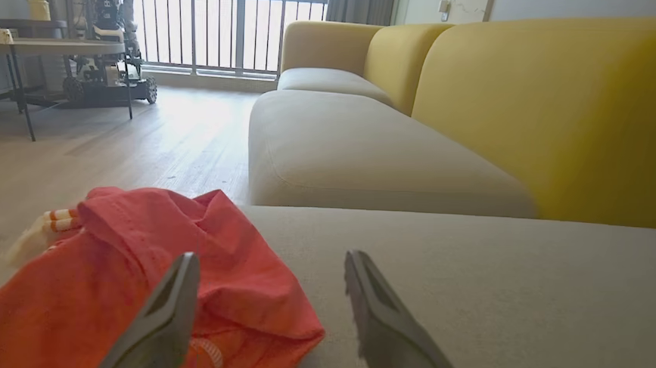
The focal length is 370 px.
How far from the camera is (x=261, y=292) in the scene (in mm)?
224

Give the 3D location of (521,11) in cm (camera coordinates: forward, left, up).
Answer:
(166.4, -76.0, 67.9)

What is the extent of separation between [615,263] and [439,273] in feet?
0.764

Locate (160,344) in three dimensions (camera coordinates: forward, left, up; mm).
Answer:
(70, 35, -33)

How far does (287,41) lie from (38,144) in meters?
1.887

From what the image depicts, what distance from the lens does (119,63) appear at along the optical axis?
2.770 m

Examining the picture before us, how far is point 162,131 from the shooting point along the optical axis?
85.60 inches

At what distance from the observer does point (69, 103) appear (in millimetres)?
2459

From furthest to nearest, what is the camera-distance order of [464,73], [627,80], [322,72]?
[322,72]
[464,73]
[627,80]

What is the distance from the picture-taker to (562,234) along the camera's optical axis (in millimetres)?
529

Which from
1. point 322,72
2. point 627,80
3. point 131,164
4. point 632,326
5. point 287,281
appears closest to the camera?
point 287,281

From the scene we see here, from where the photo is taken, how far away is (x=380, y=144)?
3.082 feet

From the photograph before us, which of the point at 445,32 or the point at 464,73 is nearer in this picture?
the point at 464,73

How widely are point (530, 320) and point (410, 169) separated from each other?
0.489 metres

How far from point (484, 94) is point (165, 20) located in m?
3.589

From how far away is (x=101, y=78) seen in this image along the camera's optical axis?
2648 millimetres

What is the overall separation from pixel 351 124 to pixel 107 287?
0.975 metres

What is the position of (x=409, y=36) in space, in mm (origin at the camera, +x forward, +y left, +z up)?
(1981, -389, 716)

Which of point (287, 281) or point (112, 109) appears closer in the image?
point (287, 281)

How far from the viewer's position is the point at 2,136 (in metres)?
1.756

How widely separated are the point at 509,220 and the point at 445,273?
0.750 feet

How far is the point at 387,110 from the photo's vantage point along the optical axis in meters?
1.461

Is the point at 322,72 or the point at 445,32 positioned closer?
the point at 445,32
